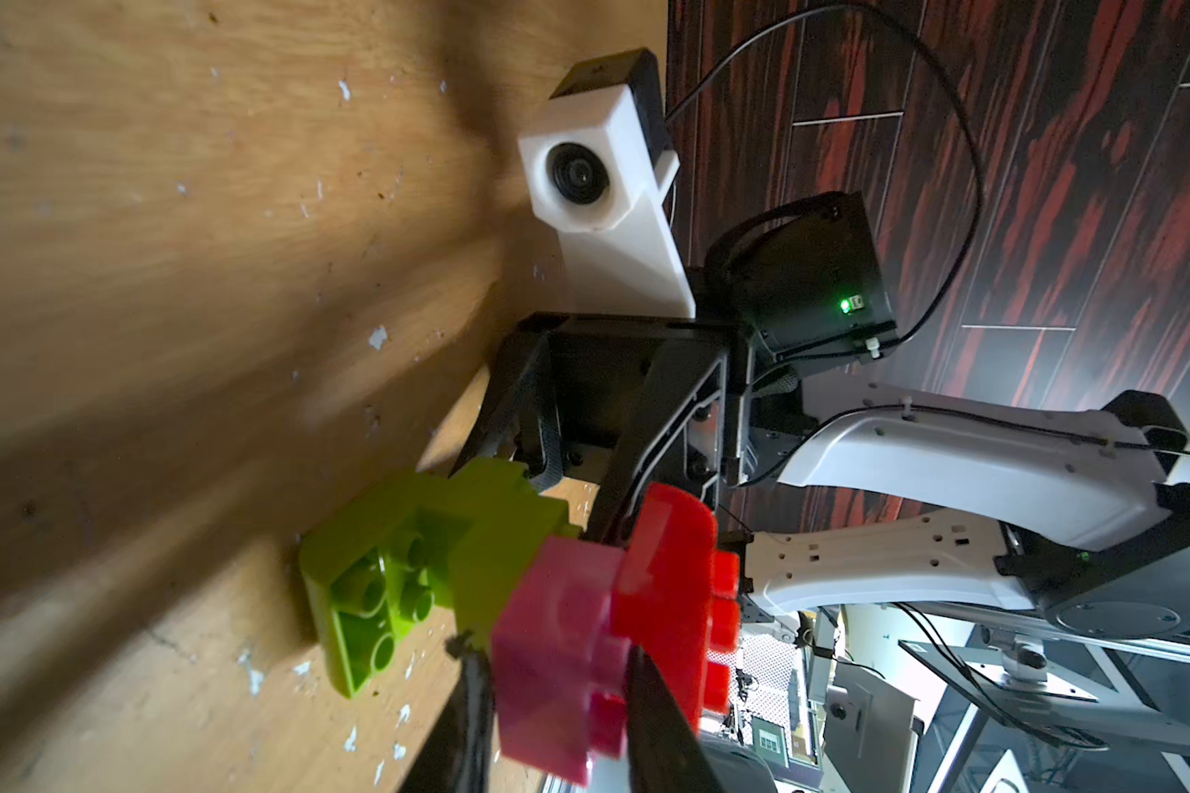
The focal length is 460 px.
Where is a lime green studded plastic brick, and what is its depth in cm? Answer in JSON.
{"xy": [436, 541], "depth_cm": 12.8}
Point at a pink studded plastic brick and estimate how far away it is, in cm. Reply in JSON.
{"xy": [536, 701], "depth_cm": 10.4}
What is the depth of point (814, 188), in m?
0.584
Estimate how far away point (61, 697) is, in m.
0.073
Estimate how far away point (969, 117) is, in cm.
50.8
